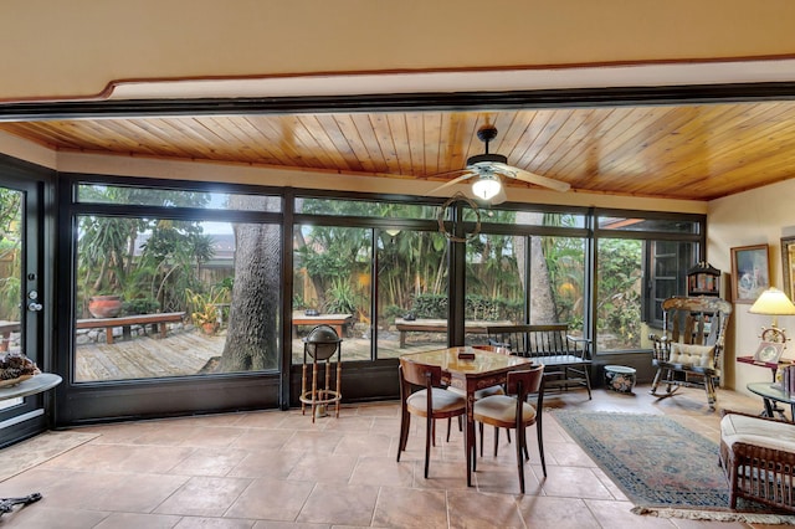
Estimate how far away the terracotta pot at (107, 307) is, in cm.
383.0
